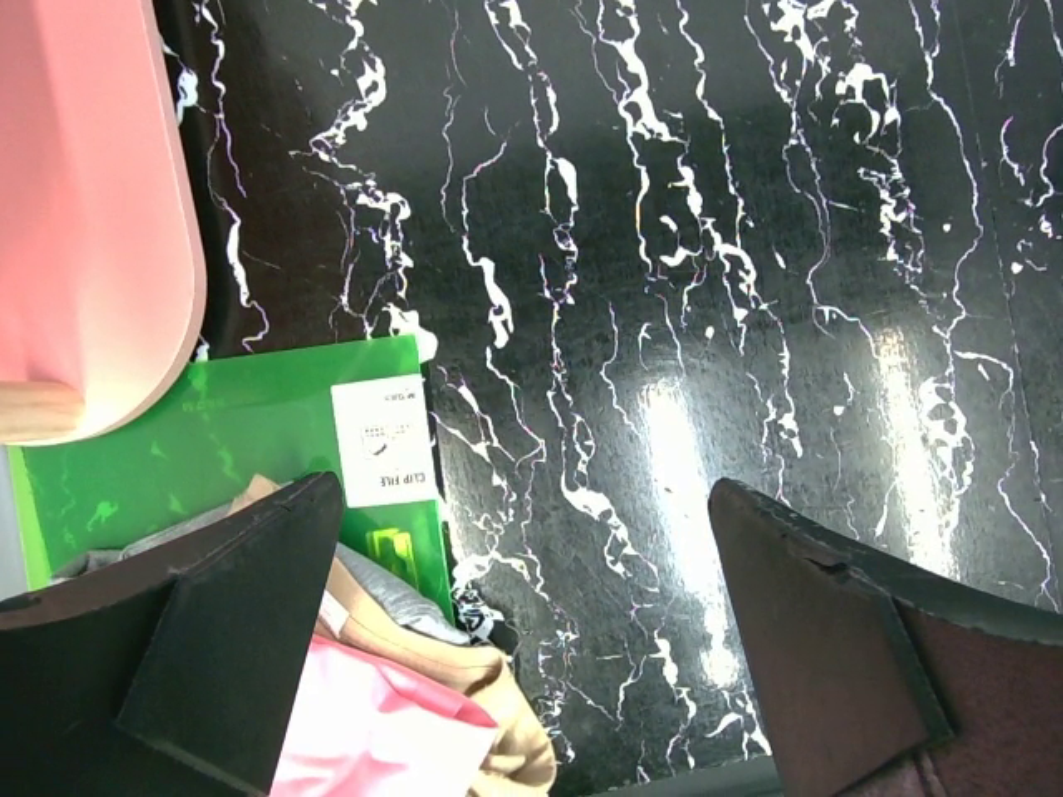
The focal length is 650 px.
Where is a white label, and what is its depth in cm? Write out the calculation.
Pixel: (382, 414)
Endpoints: (375, 381), (393, 504)
Apparent span = √((393 - 375)² + (504 - 381)²) = 124 px
Physical span ≈ 7.0 cm
Depth = focal length · physical span / apparent span = 650 · 7.0 / 124 = 36.7 cm
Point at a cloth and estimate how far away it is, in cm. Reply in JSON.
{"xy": [374, 729], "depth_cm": 30.1}
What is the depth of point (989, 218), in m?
0.381
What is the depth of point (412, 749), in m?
0.299
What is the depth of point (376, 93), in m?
0.372
